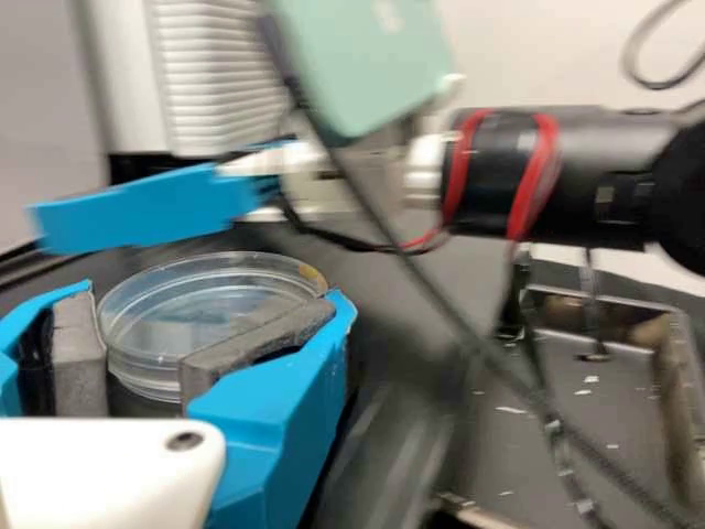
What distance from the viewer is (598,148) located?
0.18m

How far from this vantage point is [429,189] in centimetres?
21.4

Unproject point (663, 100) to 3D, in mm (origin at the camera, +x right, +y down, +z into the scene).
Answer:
(322, -163, 508)

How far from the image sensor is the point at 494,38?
21.54 inches

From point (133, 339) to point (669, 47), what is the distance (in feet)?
1.81

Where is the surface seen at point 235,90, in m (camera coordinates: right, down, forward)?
(-0.093, -0.139, 0.407)

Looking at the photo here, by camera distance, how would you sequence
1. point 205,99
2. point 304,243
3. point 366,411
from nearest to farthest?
point 366,411 → point 304,243 → point 205,99

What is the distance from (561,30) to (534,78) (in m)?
0.05

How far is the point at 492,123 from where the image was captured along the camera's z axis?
195mm

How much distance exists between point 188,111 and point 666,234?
335 mm

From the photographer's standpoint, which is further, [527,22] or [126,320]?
[527,22]

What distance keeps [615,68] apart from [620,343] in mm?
279

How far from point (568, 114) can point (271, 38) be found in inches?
4.63

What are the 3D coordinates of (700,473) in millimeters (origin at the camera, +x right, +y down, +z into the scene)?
(208, 126, 292)

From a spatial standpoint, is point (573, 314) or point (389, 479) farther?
point (573, 314)

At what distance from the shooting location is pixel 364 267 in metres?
0.28

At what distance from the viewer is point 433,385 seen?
0.18 metres

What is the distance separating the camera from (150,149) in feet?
1.32

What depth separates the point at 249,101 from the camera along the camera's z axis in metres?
0.43

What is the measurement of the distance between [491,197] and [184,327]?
5.40 inches

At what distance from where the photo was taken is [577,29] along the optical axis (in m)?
0.51

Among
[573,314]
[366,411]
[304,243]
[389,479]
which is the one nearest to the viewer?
[389,479]
